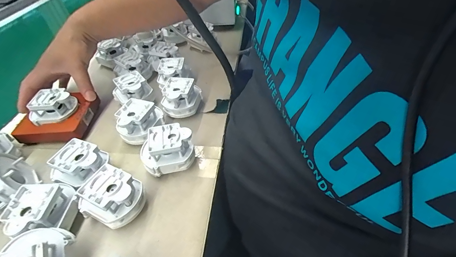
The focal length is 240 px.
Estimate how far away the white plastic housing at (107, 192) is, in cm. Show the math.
Opposite edges: (85, 217), (129, 173)
Real size ≈ 7.2 cm
Size in the image = √((129 - 85)² + (217 - 173)²) = 62 px
Distance = focal length × real size / size in the image = 240 × 7.2 / 62 = 27.9 cm
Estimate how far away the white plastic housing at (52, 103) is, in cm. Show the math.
Opposite edges: (28, 115), (78, 103)
Real size ≈ 8.1 cm
Size in the image = √((78 - 28)² + (115 - 103)²) = 51 px
Distance = focal length × real size / size in the image = 240 × 8.1 / 51 = 38.1 cm
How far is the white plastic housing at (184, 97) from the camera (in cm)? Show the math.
Opposite edges: (161, 99), (202, 99)
Real size ≈ 6.8 cm
Size in the image = 202 - 161 = 41 px
Distance = focal length × real size / size in the image = 240 × 6.8 / 41 = 39.8 cm
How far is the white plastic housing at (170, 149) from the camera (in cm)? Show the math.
Opposite edges: (140, 151), (195, 151)
Real size ≈ 7.6 cm
Size in the image = 195 - 140 = 55 px
Distance = focal length × real size / size in the image = 240 × 7.6 / 55 = 33.2 cm
